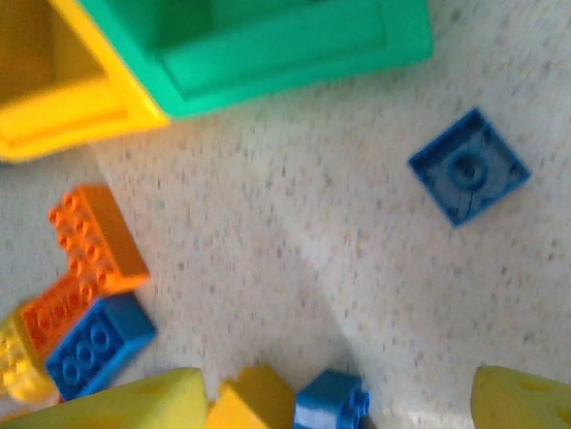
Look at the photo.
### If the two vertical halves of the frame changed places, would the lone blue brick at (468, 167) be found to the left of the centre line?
yes

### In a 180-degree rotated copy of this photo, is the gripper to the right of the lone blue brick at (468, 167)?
yes

